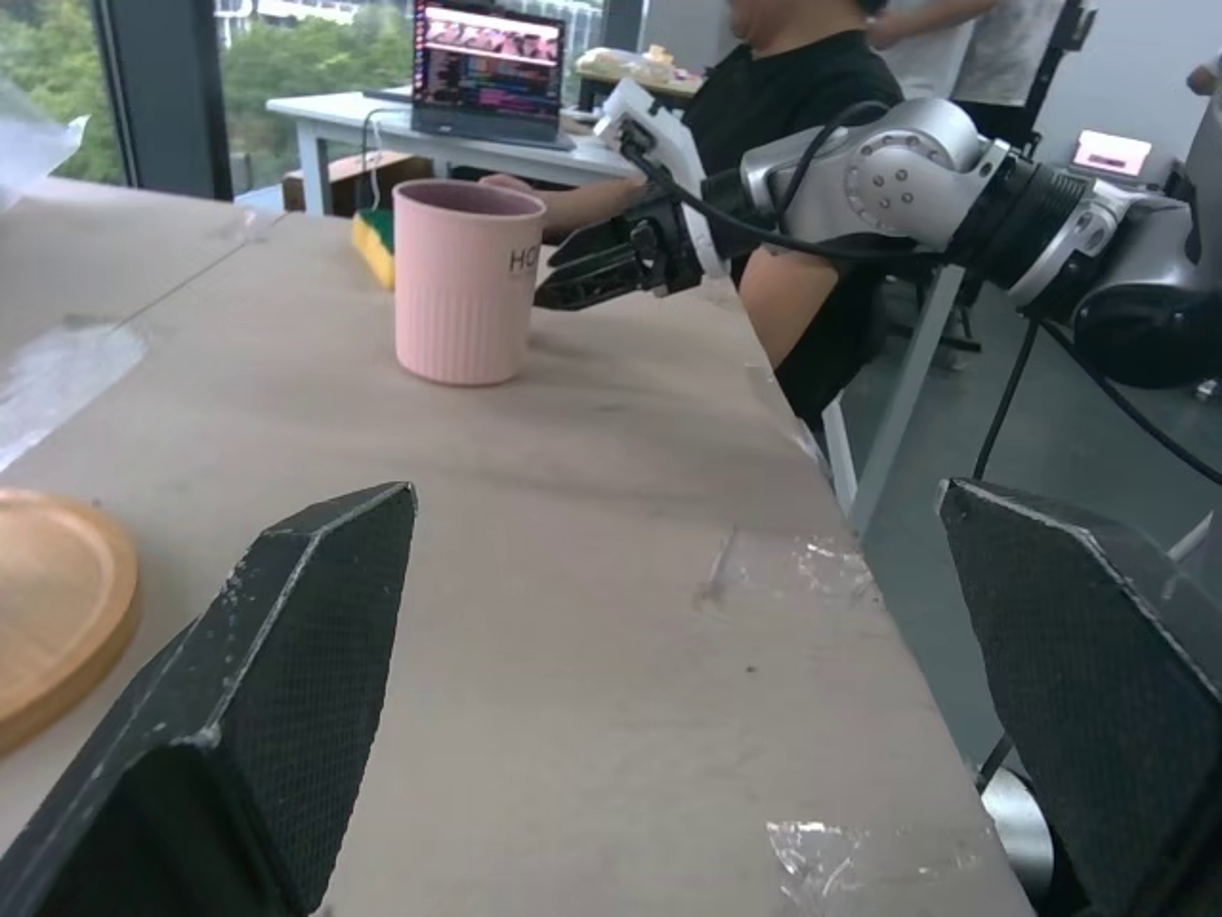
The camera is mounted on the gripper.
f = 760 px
Query: Does the mug have a width larger than 50 mm?
Result: Yep.
Query: What is the longest measurement of the mug, in mm?
Result: Around 109 mm.
Query: In terms of depth, which comes first from the camera: the mug or the person?
Result: The mug.
